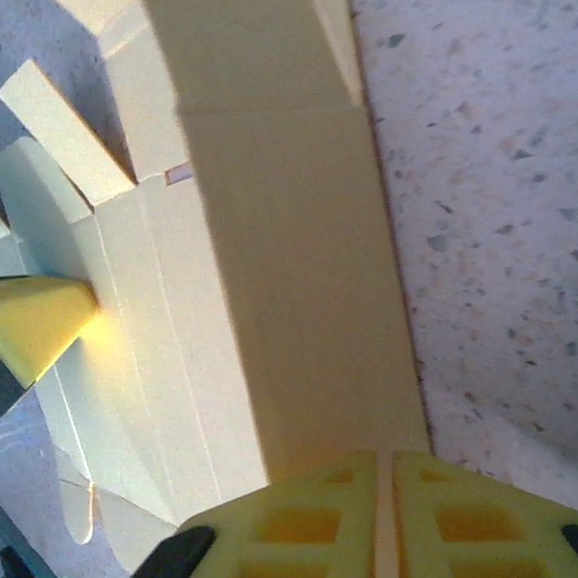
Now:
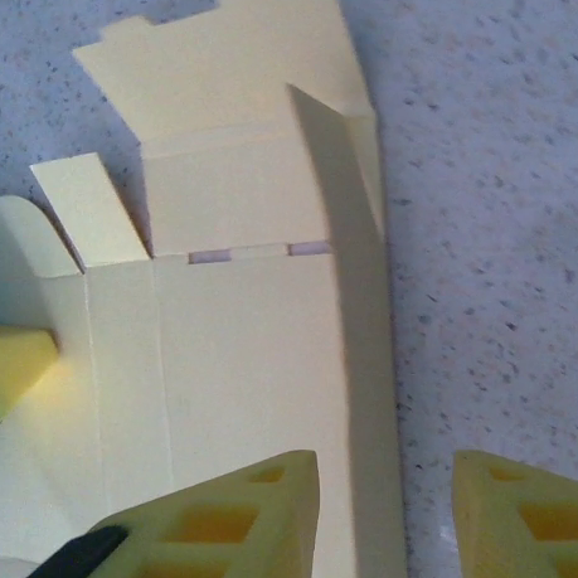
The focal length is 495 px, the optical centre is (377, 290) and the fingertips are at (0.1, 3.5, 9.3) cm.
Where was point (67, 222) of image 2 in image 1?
[57, 156]
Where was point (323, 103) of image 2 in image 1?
out of view
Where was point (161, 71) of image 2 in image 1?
out of view
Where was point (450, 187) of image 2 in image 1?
out of view
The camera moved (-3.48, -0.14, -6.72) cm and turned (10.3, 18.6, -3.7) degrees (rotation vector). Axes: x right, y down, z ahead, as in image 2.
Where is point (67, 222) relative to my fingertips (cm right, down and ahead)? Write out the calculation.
Same point in image 1: (57, 156)
Lens distortion: small
Corrected for the turn = (57, 156) rotated by (-10.3, -18.6, 3.7) degrees = (-209, 189)
Shift in x = -209 - 67 = -276 px
Pixels from centre = -209 - 377 = -586 px
Depth = (focal length × move right - pixels from centre × move ahead) / shift = (495 × (-3.48) - (-586) × (-6.72)) / (-276) = (-1722.6 - 3937.92) / (-276) = -5660.52 / (-276) = 20.5 cm
Right of the camera ≈ -13.0 cm
Down from the camera ≈ -2.9 cm
From the fingertips = (right, down, depth) - fingertips = (-13.0, -2.9, 20.5) - (0.1, 3.5, 9.3) = (-13.1, -6.4, 11.2) cm
Between the fingers? no
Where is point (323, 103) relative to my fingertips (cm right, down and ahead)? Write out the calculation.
Same point in image 1: out of view, so can't triangulate
Estimated depth ≈ 15.3 cm
Right of the camera = (x - centre x) × depth / focal length = (323 - 377) × 15.3 / 495 = -1.7 cm
Down from the camera = (y - centre y) × depth / focal length = (103 - 290) × 15.3 / 495 = -5.8 cm
From the fingertips = (right, down, depth) - fingertips = (-1.7, -5.8, 15.3) - (0.1, 3.5, 9.3) = (-1.8, -9.3, 6.0) cm
Between the fingers? no
